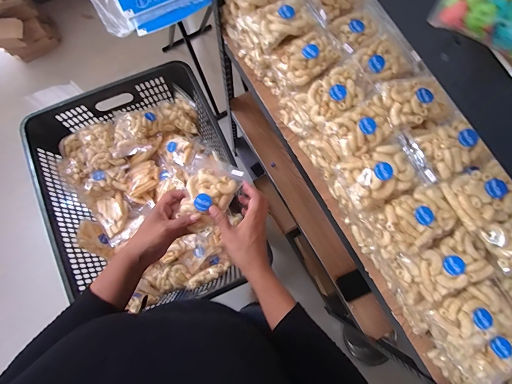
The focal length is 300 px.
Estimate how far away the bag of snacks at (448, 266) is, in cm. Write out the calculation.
Edge pixels: (401, 287), (484, 247)
Actual span ~ 15.0 cm
Apparent span = sqrt((484 - 401)**2 + (287 - 247)**2) = 92 px
Depth = focal length * actual span / apparent span = 300 * 15.0 / 92 = 48.9 cm
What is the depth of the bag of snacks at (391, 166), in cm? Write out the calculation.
Edge pixels: (345, 191), (423, 153)
Actual span ~ 14.4 cm
Apparent span = sqrt((423 - 345)**2 + (191 - 153)**2) = 87 px
Depth = focal length * actual span / apparent span = 300 * 14.4 / 87 = 49.7 cm
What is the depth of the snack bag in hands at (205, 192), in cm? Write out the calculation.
Edge pixels: (226, 163), (191, 231)
Actual span ~ 13.5 cm
Apparent span = sqrt((226 - 191)**2 + (231 - 163)**2) = 76 px
Depth = focal length * actual span / apparent span = 300 * 13.5 / 76 = 53.3 cm
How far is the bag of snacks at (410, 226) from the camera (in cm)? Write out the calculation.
Edge pixels: (376, 243), (447, 202)
Actual span ~ 13.1 cm
Apparent span = sqrt((447 - 376)**2 + (243 - 202)**2) = 82 px
Depth = focal length * actual span / apparent span = 300 * 13.1 / 82 = 47.9 cm
